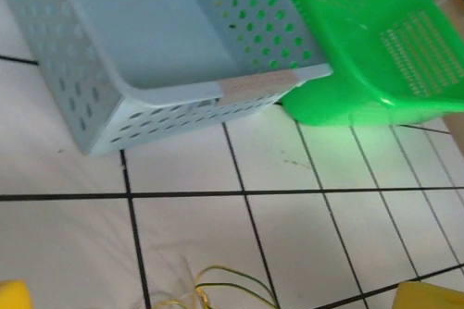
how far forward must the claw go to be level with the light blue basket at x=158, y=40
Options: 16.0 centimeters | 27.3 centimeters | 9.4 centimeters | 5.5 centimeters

27.3 centimeters

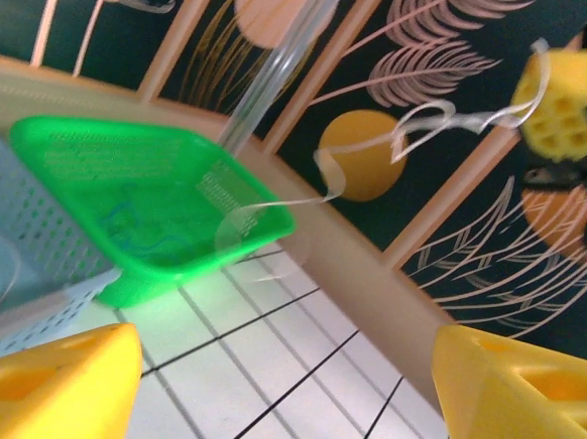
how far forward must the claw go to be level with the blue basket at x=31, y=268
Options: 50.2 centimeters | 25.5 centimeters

25.5 centimeters

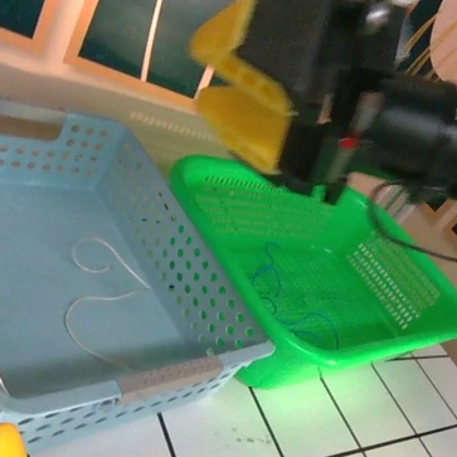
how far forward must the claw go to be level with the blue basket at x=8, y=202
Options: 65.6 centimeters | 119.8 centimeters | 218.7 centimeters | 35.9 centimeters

35.9 centimeters

